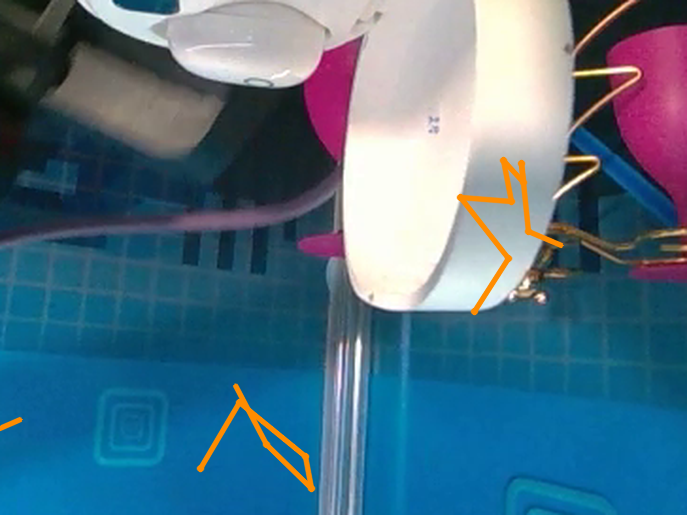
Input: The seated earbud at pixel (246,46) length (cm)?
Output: Roughly 1.7 cm
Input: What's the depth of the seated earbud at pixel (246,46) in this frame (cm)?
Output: Roughly 7.9 cm
